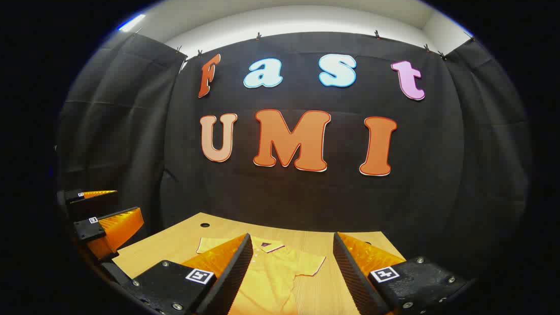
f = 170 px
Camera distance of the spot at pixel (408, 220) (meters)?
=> Approx. 0.619 m
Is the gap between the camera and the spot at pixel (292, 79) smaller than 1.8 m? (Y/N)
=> Y
